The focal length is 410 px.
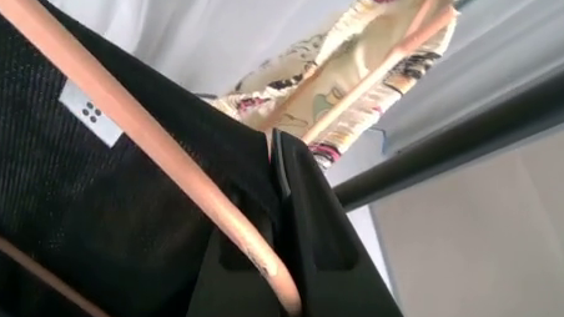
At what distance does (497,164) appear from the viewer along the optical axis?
1.311 meters

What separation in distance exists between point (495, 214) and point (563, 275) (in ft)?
0.735

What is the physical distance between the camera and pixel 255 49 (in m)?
1.149

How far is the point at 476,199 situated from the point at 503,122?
4.133 feet

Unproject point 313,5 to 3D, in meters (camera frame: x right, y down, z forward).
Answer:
(0.076, -0.376, 1.006)

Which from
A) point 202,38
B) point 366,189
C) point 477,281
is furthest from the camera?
point 477,281

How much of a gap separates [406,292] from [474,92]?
0.735 metres

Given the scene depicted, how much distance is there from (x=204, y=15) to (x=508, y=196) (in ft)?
3.362

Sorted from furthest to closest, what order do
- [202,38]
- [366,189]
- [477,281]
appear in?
[477,281] → [202,38] → [366,189]

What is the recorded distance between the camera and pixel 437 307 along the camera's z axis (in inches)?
54.88

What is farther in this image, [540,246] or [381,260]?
[381,260]

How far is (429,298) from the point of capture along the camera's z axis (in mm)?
1418

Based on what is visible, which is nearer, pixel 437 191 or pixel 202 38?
pixel 202 38

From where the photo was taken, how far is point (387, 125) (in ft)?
5.741

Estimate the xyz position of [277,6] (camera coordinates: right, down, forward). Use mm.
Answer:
(-13, -375, 1001)

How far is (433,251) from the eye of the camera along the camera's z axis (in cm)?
142.5

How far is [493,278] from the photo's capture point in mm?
1281

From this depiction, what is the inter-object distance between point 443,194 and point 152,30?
1065 mm

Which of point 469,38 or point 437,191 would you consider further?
point 437,191

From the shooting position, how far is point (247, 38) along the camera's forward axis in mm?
1108

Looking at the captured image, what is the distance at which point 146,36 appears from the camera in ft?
3.359

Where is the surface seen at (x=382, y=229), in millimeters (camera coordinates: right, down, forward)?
(374, 267, 1580)

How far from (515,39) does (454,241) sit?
25.12 inches
